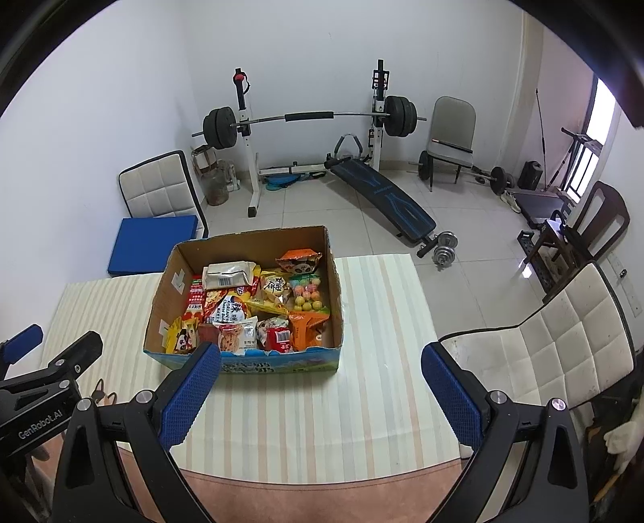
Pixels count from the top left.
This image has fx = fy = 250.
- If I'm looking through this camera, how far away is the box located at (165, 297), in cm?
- about 41.9cm
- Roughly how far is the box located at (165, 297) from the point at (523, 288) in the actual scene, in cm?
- about 193.5cm
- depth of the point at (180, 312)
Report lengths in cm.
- about 46.0cm
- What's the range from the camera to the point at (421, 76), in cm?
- about 141.2cm
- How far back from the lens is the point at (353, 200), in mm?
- about 1916mm
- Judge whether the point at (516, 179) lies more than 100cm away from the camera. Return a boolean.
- true
